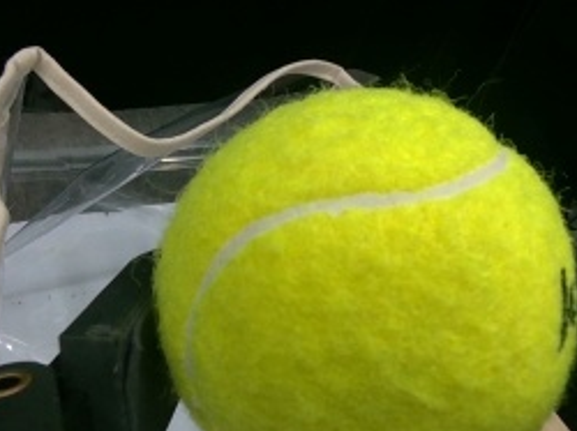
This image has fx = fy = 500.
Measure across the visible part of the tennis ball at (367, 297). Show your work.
Physical span ≈ 5.8 cm
Edges: (160, 316), (573, 279)
Apparent span = √((573 - 160)² + (316 - 279)²) = 415 px
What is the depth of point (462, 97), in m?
1.42
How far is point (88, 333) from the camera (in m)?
0.07
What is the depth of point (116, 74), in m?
1.14
